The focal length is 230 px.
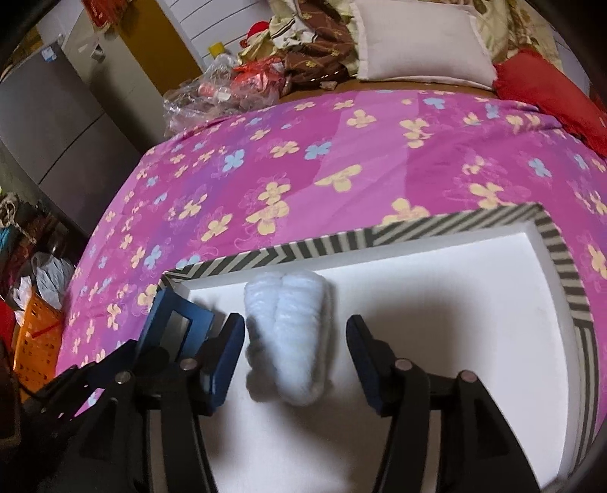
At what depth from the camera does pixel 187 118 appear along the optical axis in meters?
0.538

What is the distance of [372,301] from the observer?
14.6cm

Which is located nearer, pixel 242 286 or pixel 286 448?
pixel 286 448

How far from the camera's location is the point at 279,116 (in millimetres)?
380

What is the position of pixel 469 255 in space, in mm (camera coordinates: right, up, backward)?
(127, 3, -132)

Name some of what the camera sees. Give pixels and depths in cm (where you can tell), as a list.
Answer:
- orange basket (34, 345)
- fluffy white scrunchie (290, 334): 11.7 cm

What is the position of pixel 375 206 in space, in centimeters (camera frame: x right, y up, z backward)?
(7.0, 4.5, -18.5)

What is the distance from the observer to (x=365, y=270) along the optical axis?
158mm

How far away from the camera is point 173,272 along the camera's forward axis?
186 mm

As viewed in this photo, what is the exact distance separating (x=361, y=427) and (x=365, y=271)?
0.105 metres

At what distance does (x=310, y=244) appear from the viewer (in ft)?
0.494

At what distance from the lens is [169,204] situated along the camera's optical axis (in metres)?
0.346

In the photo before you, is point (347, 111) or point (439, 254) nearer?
point (439, 254)

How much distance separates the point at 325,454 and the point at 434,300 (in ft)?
0.393

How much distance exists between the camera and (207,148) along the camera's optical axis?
0.423 metres

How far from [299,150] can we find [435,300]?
24.5 centimetres

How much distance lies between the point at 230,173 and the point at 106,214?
0.452 metres

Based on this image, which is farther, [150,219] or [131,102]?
[131,102]
